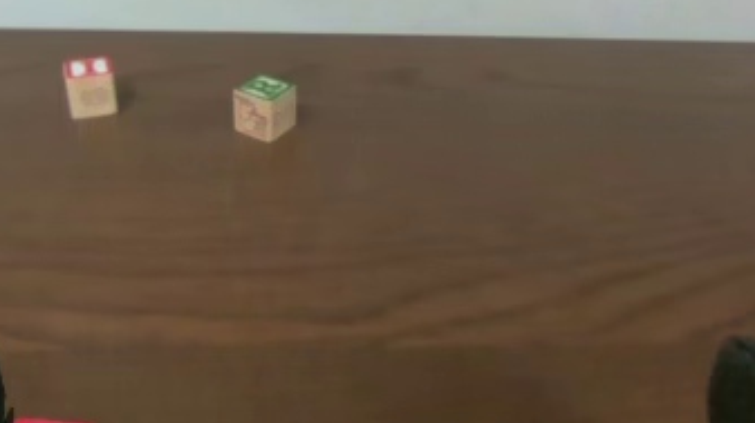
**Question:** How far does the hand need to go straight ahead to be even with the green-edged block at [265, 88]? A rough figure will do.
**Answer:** Estimated 14 inches.

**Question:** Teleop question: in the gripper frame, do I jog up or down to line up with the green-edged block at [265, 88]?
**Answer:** You'd move down.

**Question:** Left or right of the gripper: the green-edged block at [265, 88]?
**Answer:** Pretty sure it's left.

